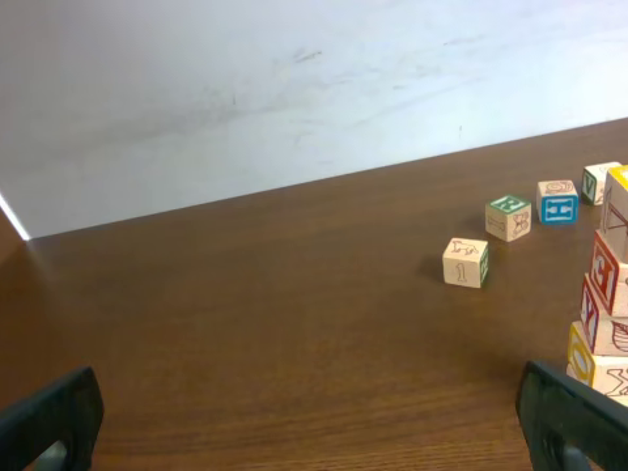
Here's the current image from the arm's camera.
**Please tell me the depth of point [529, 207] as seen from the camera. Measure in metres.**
0.393

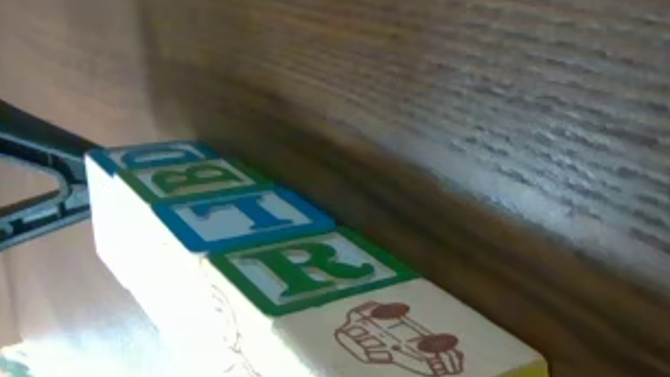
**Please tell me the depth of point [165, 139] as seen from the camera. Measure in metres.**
0.252

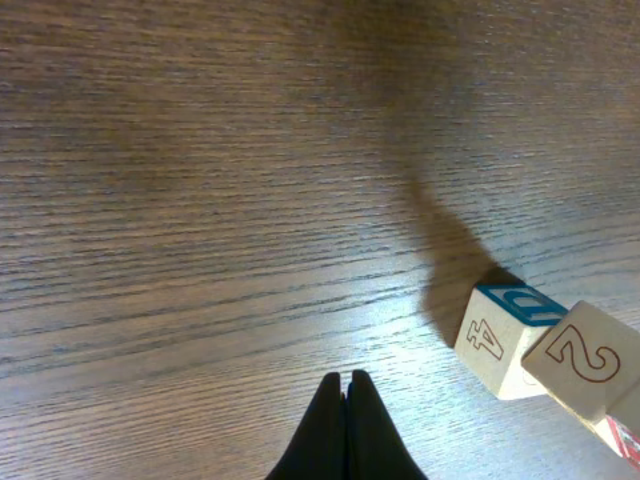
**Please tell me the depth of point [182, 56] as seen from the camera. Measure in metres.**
0.103

